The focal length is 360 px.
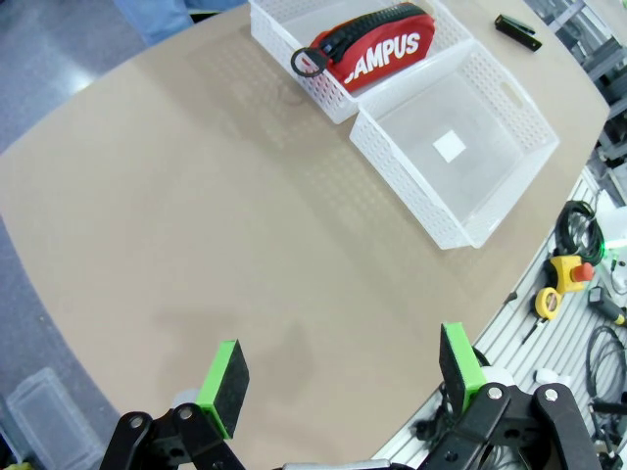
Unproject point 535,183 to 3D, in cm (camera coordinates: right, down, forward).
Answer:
(37.4, -9.8, 52.0)

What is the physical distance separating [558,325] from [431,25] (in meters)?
0.648

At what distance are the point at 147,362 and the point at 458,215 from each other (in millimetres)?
429

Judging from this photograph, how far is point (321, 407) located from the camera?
0.368 m

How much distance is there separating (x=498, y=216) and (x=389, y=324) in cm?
18.7

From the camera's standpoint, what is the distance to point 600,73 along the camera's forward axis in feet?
4.240

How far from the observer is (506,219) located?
1.593 feet

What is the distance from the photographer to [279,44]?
411 mm

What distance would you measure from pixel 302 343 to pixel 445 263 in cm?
21.1

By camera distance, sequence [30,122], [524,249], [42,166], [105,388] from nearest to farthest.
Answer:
[105,388], [42,166], [524,249], [30,122]

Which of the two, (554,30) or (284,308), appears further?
(554,30)

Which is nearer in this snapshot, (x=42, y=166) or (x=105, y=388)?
(x=105, y=388)

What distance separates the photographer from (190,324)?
1.170 ft

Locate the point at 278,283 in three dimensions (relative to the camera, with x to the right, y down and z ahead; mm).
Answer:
(-41, 47, 388)

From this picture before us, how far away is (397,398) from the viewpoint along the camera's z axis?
389 mm

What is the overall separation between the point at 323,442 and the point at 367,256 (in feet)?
0.738

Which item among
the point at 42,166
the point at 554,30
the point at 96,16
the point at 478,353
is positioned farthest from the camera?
the point at 554,30

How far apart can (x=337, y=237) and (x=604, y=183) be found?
1.902 metres

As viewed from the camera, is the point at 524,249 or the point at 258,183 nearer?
the point at 258,183

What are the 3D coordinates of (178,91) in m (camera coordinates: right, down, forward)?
(-0.178, -0.194, 0.410)

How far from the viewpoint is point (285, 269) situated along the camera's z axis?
0.393 m

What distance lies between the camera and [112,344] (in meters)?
0.330

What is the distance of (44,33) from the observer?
128.8 cm
